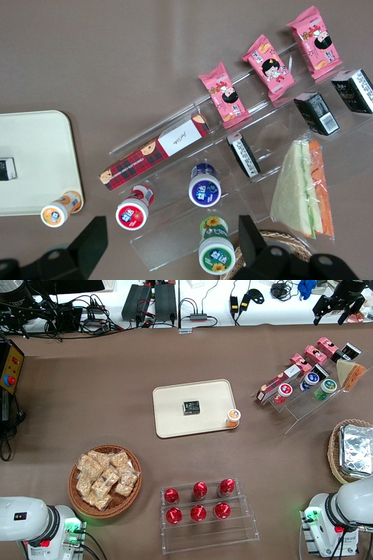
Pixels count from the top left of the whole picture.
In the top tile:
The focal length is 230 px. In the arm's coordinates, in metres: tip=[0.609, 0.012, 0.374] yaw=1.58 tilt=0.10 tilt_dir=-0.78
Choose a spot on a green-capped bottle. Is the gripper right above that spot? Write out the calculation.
Green-capped bottle: pixel (217, 253)
Going straight down, the gripper lands at: (194, 140)
Gap right in the picture ≈ 0.037 m
Gap up in the picture ≈ -0.149 m
Picture right, in the arm's axes = (cos(yaw), sin(yaw)) = (cos(1.58), sin(1.58)) = (-0.009, 1.000)
Picture up, in the arm's axes = (-sin(yaw), cos(yaw)) = (-1.000, -0.009)
Move = gap right * picture right + gap up * picture up = 0.037 * (-0.009, 1.000) + (-0.149) * (-1.000, -0.009) = (0.149, 0.038) m
Goal = tip + move = (0.609, 0.012) + (0.149, 0.038) = (0.758, 0.050) m
Length of the move = sqrt(0.149^2 + 0.038^2) = 0.154 m
Lined up (within 0.02 m)? 0.154 >= 0.02, so no
